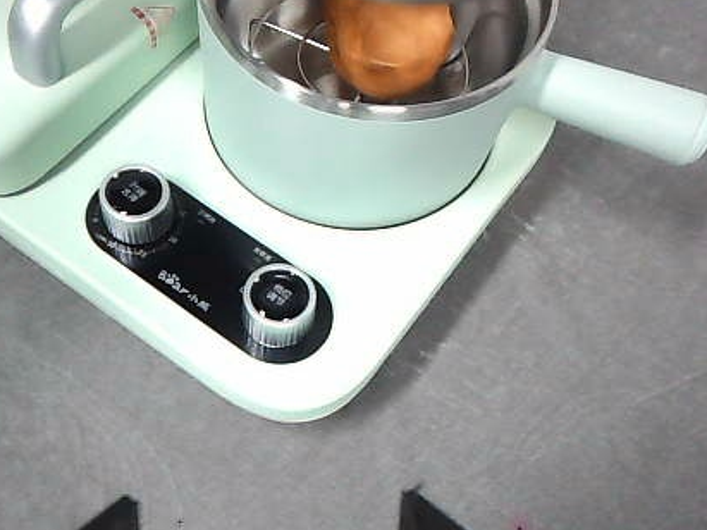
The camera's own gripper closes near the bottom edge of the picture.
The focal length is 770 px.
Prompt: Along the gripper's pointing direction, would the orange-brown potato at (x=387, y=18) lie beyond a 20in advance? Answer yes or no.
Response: No.

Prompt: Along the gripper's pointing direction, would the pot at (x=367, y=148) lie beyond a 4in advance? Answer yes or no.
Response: Yes.

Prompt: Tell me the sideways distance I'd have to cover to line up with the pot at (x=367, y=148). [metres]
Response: Right: 0.041m.

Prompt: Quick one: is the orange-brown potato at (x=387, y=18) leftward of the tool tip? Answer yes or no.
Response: No.

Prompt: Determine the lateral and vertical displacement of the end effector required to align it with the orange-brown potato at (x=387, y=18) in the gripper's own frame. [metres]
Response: Right: 0.052m / up: 0.078m.

